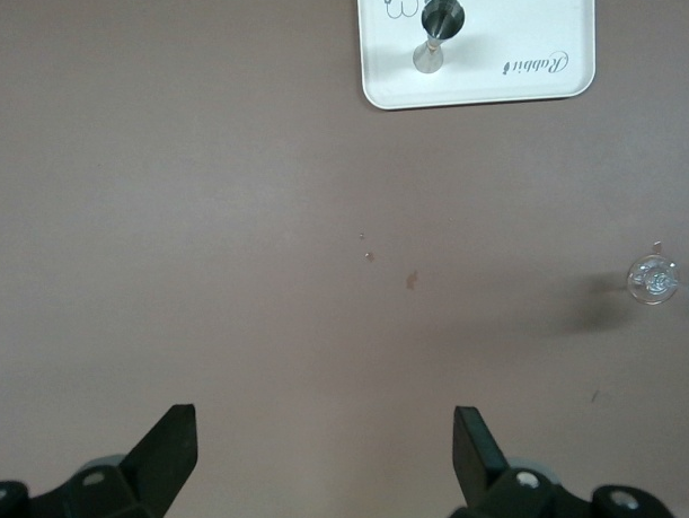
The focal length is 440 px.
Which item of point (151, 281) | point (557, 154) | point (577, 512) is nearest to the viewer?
point (577, 512)

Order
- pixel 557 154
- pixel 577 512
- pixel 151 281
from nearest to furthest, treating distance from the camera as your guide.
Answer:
pixel 577 512 < pixel 557 154 < pixel 151 281

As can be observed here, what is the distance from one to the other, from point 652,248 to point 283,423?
1.907 feet

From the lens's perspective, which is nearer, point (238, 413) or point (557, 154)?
point (557, 154)

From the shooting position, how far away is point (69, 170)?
2.057 ft

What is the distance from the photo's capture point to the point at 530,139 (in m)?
0.594

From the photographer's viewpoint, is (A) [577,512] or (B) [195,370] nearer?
(A) [577,512]

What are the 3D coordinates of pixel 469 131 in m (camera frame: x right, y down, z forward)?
(0.171, -0.174, 0.597)

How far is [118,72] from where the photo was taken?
0.613 meters

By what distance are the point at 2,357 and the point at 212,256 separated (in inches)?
14.02

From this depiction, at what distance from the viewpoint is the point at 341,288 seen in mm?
622

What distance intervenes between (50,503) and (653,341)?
28.27 inches

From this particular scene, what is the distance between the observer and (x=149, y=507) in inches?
4.69

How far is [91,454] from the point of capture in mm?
660

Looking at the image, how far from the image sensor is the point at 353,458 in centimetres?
64.1

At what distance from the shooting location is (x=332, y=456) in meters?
0.642

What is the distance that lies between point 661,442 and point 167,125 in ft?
2.755

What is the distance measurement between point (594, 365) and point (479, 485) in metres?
0.597

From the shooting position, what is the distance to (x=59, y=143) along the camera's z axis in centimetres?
62.4

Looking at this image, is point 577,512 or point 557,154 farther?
point 557,154

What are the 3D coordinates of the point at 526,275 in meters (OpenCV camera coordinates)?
(0.255, 0.024, 0.608)

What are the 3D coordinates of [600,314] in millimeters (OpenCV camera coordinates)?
(362, 78, 607)

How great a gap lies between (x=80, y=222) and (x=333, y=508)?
1.842 ft
